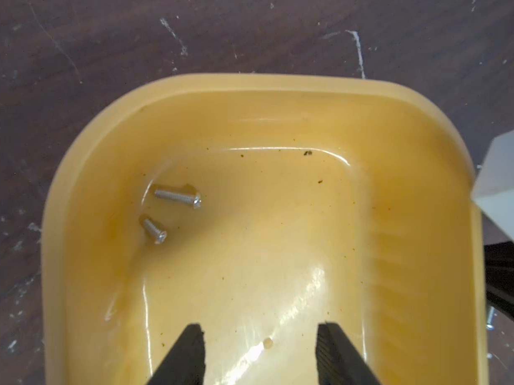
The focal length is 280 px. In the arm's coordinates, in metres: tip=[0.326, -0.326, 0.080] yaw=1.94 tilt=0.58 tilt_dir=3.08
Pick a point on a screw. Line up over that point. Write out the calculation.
Screw: pixel (189, 197)
Going straight down, the gripper lands at: (227, 281)
Offset right in the image ≈ -0.021 m
Offset up in the image ≈ 0.045 m
Image right, in the arm's axes = (cos(yaw), sin(yaw)) = (cos(1.94), sin(1.94)) = (-0.361, 0.933)
Image up, in the arm's axes = (-sin(yaw), cos(yaw)) = (-0.933, -0.361)
Move = offset right × image right + offset up × image up = -0.021 × (-0.361, 0.933) + 0.045 × (-0.933, -0.361) = (-0.034, -0.036) m
Target = tip + move = (0.326, -0.326) + (-0.034, -0.036) = (0.292, -0.362) m
Length of the move = √((-0.034)² + (-0.036)²) = 0.050 m
Already lined up (within 0.02 m)? 0.050 ≥ 0.02, so no
